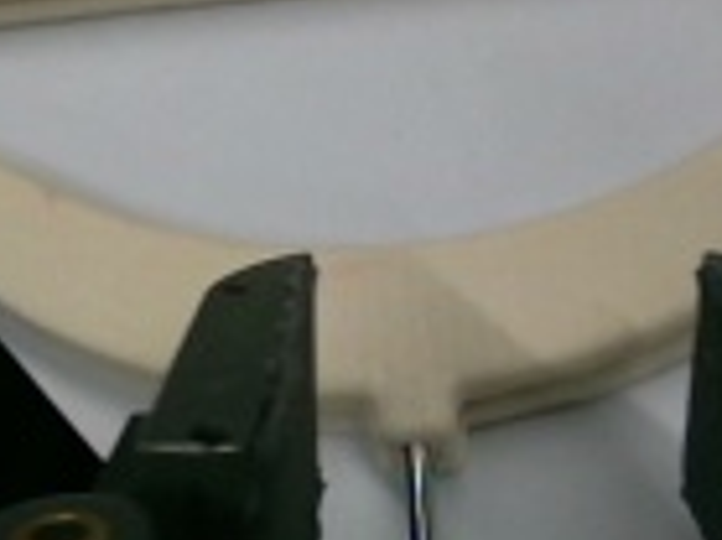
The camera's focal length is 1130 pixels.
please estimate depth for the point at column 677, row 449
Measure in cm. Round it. 12 centimetres
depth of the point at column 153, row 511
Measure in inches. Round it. 3 inches
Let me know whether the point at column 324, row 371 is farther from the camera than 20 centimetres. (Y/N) N
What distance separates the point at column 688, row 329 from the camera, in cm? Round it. 12 centimetres
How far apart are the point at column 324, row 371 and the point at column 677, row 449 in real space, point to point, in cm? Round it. 4 centimetres
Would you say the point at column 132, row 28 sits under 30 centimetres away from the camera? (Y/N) Y
